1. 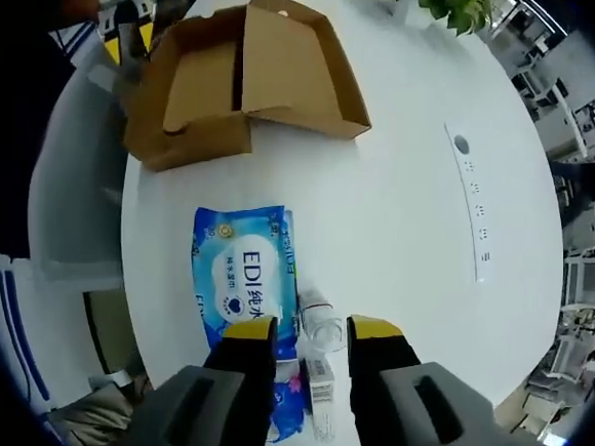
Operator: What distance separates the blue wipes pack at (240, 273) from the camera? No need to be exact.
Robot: 0.22 meters
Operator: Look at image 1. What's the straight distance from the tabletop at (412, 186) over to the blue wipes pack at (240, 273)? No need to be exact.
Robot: 0.26 meters
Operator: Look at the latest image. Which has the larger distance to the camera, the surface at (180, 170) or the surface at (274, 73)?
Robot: The surface at (180, 170)
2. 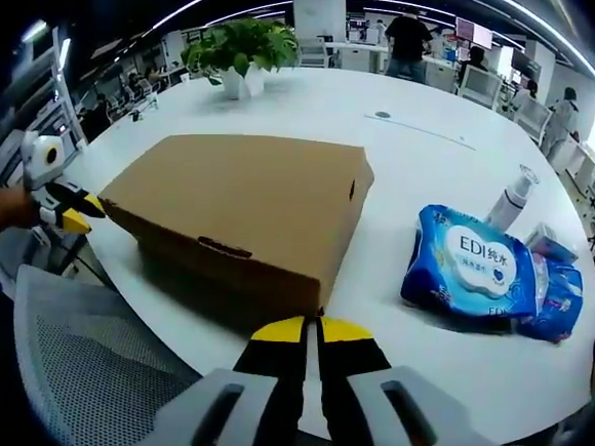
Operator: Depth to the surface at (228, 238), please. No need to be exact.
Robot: 0.13 meters
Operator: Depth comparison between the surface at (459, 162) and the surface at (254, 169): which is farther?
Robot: The surface at (459, 162)
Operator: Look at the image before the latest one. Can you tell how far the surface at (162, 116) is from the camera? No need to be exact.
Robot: 0.27 meters
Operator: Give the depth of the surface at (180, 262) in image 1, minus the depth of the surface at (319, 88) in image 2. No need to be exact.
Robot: -0.39 meters
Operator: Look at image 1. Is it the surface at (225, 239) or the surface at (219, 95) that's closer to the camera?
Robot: The surface at (225, 239)
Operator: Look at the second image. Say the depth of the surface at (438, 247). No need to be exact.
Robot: 0.18 meters
